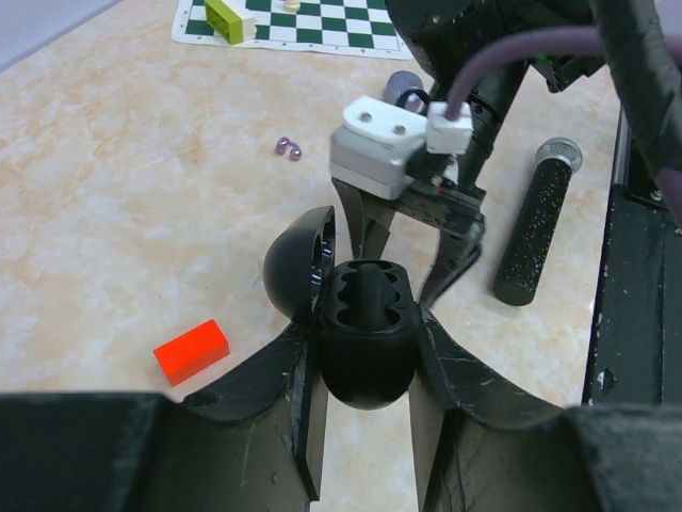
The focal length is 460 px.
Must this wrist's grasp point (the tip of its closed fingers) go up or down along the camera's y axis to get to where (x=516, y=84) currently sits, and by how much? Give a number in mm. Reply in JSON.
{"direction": "up", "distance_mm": 135}

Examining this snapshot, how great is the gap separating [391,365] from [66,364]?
35.3cm

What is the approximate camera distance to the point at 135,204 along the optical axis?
0.46 meters

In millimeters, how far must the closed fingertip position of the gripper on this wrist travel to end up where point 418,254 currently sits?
321

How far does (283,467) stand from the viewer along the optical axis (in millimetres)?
64

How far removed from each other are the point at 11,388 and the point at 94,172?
0.727 ft

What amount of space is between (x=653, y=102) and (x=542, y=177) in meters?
0.47

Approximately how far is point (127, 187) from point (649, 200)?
587 millimetres

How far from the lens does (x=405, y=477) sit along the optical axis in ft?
1.12

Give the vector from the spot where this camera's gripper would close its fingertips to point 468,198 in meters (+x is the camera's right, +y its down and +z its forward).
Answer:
(0.067, -0.053, 0.118)

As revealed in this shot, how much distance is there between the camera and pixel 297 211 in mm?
475

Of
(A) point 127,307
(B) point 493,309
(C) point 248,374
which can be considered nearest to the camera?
(C) point 248,374

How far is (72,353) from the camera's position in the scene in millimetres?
372

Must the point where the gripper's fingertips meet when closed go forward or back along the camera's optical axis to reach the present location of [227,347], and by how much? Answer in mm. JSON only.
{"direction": "forward", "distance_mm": 223}

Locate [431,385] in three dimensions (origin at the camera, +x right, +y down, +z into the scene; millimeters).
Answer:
(17, 24, 83)

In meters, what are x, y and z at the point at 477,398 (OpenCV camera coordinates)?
(0.023, 0.023, 0.074)

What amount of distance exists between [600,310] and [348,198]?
302 millimetres

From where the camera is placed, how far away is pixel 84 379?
0.36 meters

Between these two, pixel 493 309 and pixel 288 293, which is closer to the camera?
pixel 288 293

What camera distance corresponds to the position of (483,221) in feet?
0.91

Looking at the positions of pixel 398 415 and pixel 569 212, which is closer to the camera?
pixel 398 415

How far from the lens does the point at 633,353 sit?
41.5 centimetres

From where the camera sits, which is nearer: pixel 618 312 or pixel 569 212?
pixel 618 312

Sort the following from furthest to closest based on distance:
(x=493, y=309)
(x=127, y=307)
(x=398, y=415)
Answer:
(x=493, y=309), (x=127, y=307), (x=398, y=415)

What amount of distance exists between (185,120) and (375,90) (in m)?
0.24

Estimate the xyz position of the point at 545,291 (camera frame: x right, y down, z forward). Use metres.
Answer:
(0.205, 0.036, 0.450)

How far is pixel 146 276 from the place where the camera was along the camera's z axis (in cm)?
41.6
